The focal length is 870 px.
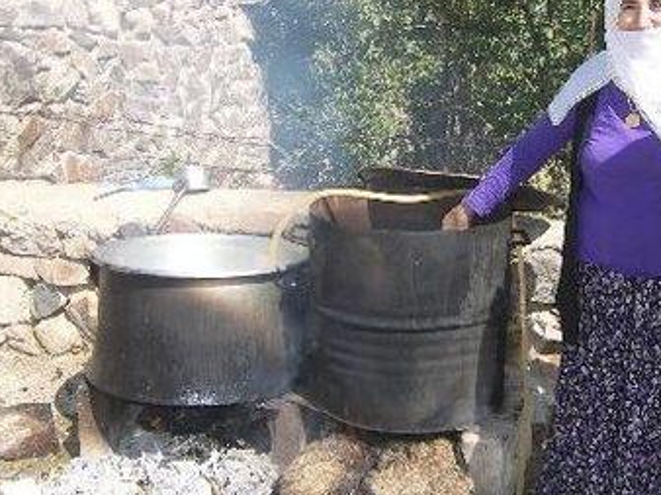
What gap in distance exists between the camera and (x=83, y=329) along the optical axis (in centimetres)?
464

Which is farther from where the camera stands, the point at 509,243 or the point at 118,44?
the point at 118,44

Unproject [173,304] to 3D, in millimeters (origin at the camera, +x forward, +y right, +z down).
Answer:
(3181, -552, 198)

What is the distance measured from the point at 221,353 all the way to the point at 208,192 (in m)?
1.38

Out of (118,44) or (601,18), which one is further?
(118,44)

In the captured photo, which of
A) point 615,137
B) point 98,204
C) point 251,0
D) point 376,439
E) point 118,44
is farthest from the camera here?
point 251,0

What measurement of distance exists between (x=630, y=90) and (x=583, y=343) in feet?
2.84

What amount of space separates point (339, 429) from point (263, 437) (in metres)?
0.38

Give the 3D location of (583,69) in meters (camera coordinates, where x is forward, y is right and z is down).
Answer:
(2.79, 0.84, -0.59)

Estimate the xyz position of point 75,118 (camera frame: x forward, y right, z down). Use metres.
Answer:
(6.06, -1.71, -0.88)

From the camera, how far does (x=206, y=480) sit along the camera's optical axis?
3374mm

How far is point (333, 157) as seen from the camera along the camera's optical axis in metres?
9.22

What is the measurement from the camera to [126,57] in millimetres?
6863

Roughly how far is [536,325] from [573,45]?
3.18 meters

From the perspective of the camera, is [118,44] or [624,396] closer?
[624,396]

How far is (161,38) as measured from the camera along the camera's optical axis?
7.46 m

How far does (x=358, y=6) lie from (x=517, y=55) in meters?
2.32

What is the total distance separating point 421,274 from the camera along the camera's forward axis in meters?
2.96

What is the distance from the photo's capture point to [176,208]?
14.0 feet

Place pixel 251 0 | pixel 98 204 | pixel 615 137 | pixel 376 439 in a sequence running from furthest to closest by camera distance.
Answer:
pixel 251 0, pixel 98 204, pixel 376 439, pixel 615 137

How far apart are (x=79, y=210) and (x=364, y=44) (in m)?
5.05

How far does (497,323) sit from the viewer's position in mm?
3166

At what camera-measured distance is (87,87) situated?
6.25 meters
